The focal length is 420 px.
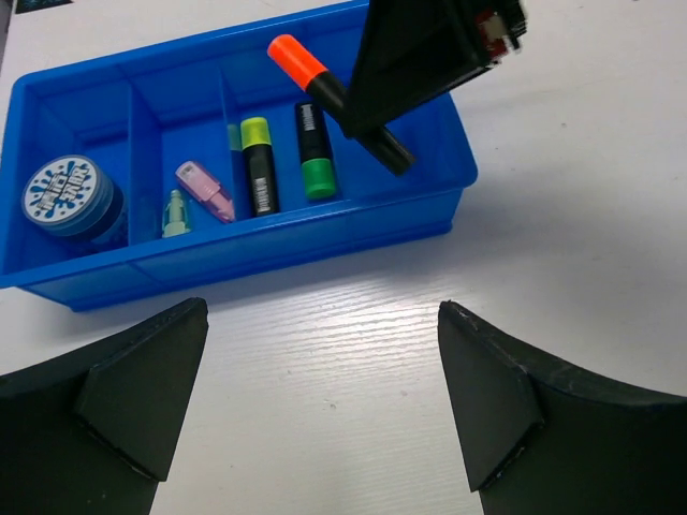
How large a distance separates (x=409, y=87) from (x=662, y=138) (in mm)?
304

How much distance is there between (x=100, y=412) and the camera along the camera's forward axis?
85 millimetres

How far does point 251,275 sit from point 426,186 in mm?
164

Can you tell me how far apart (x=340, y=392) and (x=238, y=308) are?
10.8 cm

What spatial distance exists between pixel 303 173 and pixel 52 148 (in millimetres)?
228

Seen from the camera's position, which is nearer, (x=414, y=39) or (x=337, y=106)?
(x=414, y=39)

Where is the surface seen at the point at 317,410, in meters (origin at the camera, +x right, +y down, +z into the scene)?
(-0.014, 0.111, 0.315)

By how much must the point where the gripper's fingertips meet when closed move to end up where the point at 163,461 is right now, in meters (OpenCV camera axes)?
(-0.042, 0.039, -0.034)

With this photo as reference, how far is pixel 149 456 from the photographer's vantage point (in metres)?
0.107

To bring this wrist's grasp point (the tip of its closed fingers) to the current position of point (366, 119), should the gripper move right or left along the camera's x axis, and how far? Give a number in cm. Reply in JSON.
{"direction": "right", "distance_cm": 2.2}

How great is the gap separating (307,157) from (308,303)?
0.130 metres

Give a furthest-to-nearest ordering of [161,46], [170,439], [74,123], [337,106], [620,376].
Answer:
[74,123] → [161,46] → [620,376] → [337,106] → [170,439]

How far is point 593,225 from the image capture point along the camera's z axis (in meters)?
0.347

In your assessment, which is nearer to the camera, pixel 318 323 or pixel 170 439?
pixel 170 439

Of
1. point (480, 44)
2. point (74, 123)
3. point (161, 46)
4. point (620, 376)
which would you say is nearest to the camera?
point (480, 44)

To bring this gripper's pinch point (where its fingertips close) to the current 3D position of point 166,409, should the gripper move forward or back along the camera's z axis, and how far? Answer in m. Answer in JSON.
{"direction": "back", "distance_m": 0.032}

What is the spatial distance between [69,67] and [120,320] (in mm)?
222

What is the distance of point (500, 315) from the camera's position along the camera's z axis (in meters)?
0.327

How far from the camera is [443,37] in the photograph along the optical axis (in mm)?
191

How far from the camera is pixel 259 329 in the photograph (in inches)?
13.45

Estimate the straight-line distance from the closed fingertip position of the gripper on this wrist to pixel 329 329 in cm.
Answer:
19.1

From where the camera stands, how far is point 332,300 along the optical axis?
345mm

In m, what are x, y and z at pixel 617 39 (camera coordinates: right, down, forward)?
(0.282, -0.223, 0.417)

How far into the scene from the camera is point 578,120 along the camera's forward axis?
15.21 inches

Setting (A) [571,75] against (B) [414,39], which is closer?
(B) [414,39]

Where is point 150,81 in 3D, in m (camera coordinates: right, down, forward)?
(-0.167, -0.163, 0.377)

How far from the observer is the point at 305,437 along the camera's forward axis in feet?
1.012
